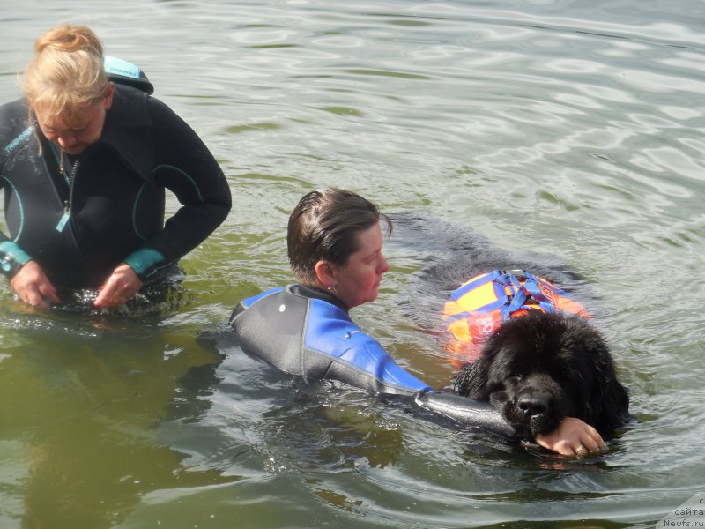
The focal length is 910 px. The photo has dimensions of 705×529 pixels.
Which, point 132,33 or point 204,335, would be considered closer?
point 204,335

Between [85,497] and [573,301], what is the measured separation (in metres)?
2.80

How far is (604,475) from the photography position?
11.1 feet

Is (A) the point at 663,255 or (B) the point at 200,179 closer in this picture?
(B) the point at 200,179

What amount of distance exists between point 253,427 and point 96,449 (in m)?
0.61

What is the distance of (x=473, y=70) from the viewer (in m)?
9.84

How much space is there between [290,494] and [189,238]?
1.70 m

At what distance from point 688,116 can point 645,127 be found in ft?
1.78

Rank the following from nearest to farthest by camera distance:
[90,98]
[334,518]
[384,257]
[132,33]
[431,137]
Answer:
[334,518] < [90,98] < [384,257] < [431,137] < [132,33]

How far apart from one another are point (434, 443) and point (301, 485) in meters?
0.63

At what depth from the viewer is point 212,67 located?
32.3 ft

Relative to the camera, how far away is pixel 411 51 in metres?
10.5

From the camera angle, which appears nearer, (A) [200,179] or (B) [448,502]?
(B) [448,502]

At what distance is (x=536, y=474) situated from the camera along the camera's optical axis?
133 inches

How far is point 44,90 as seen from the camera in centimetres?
382

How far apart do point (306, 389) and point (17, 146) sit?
180 cm

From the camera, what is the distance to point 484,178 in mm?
7137

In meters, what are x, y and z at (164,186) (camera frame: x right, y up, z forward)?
(-0.95, 0.39, 4.61)

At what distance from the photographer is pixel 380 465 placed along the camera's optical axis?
3447 millimetres

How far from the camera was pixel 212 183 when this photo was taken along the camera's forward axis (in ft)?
14.8

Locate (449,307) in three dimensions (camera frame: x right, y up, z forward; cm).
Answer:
(52, -23, 484)

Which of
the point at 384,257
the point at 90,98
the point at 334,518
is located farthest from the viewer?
the point at 384,257

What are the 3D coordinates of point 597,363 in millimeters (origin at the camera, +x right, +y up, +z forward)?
(956, -386, 3549)
